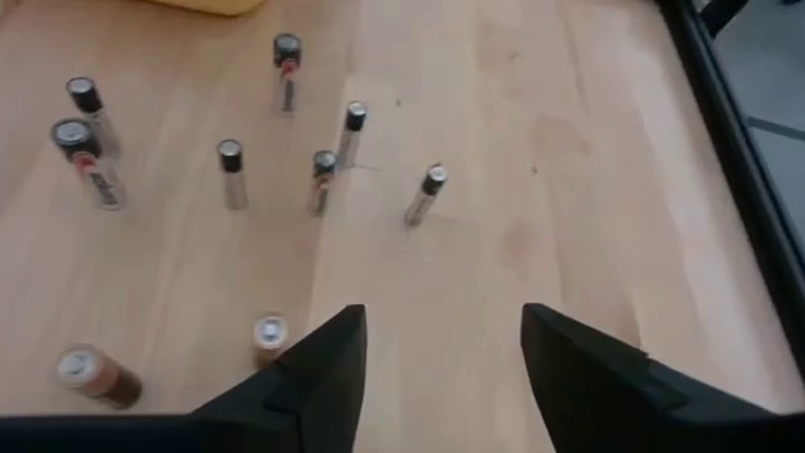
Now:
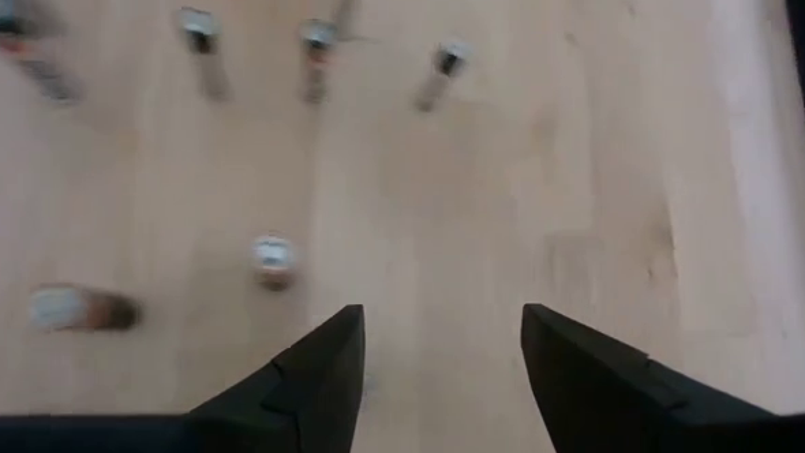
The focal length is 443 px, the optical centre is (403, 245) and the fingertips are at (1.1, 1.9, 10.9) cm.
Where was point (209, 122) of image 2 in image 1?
[229, 228]
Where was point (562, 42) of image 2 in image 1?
[530, 174]
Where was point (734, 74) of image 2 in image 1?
[680, 206]
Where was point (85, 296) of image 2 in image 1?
[104, 361]
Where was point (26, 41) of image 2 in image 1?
[91, 158]
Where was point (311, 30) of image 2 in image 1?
[322, 157]
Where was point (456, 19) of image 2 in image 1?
[439, 153]
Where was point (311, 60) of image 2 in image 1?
[318, 181]
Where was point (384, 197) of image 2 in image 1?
[373, 295]
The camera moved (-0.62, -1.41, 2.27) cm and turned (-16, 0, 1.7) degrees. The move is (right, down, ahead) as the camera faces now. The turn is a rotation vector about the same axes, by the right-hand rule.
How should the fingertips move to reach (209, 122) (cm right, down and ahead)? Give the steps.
In image 1: (229, 228)
Lens distortion: small, but the parallax is too slight for a reliable depth
Estimated depth ~ 17.4 cm
Right of the camera = (x - centre x) * depth / focal length = (209 - 403) * 17.4 / 443 = -7.6 cm
Down from the camera = (y - centre y) * depth / focal length = (122 - 245) * 17.4 / 443 = -4.8 cm
Offset = (right, down, depth) - fingertips = (-7.6, -4.8, 17.4) - (1.1, 1.9, 10.9) = (-8.7, -6.7, 6.5) cm
Would the fingertips close on that exact spot? no
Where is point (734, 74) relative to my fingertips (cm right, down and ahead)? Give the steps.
In image 1: (680, 206)
Lens distortion: small
Corrected for the turn = (680, 206) rotated by (16, 0, -1.7) degrees = (696, 66)
Parallax in x = 696 - 734 = -38 px
Pixels from centre = 696 - 403 = 293 px
Depth = (focal length * move right - pixels from centre * move ahead) / parallax = (443 * (-0.62) - 293 * 2.27) / (-38) = (-274.66 - 665.11) / (-38) = -939.77 / (-38) = 24.7 cm
Right of the camera ~ 18.8 cm
Down from the camera ~ -9.7 cm
Offset = (right, down, depth) - fingertips = (18.8, -9.7, 24.7) - (1.1, 1.9, 10.9) = (17.7, -11.6, 13.8) cm
Would the fingertips close on that exact spot? no
